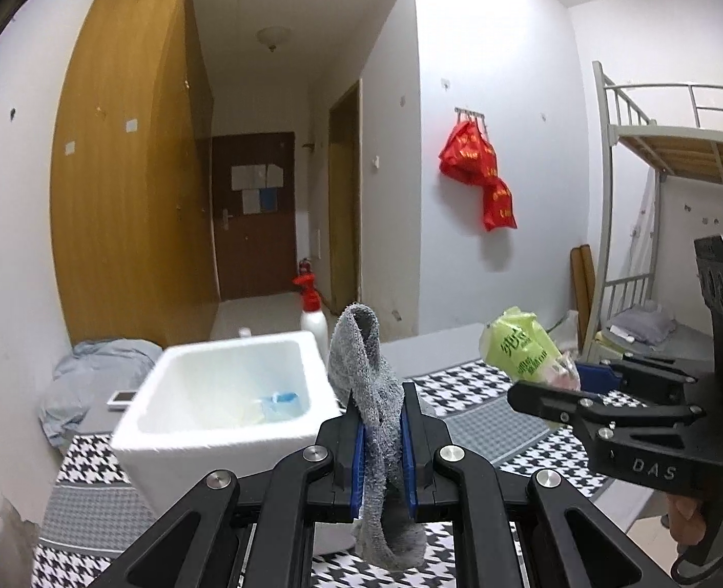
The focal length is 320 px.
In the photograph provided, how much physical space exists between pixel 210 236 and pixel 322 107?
1939 millimetres

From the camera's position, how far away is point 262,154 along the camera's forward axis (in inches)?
136.84

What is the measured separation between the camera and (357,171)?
2.22 meters

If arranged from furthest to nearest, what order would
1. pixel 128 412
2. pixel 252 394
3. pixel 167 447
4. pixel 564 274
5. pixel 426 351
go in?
pixel 564 274 → pixel 426 351 → pixel 252 394 → pixel 128 412 → pixel 167 447

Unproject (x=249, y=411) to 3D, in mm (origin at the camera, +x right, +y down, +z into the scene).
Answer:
(-131, 133, 331)

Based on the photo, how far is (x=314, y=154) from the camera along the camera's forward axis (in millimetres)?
3310

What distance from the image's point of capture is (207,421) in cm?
32.0

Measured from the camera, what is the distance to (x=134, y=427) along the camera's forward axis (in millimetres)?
171

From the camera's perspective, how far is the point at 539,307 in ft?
6.42

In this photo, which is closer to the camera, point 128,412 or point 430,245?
point 128,412

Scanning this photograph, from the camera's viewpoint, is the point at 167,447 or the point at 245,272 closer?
the point at 167,447

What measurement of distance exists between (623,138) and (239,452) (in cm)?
174.8

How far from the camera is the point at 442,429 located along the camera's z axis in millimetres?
88

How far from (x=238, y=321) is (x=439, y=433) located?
10.548ft

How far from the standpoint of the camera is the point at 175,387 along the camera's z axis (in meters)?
0.27

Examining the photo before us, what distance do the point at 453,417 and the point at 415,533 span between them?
368mm

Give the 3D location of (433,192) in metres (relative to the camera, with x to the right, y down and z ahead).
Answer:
(0.345, -0.500, 1.465)

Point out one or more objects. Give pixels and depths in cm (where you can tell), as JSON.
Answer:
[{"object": "white foam box", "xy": [226, 395], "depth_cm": 32.0}, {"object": "bunk bed", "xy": [687, 169]}, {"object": "grey sock", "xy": [374, 410], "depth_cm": 9.3}]
